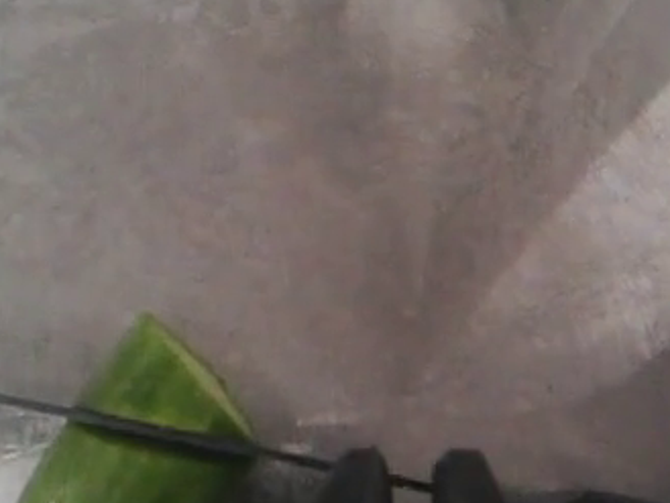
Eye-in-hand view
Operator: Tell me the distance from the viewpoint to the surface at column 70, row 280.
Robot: 0.168 m
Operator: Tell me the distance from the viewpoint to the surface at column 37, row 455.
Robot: 0.159 m
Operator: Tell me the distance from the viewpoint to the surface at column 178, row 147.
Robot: 0.177 m
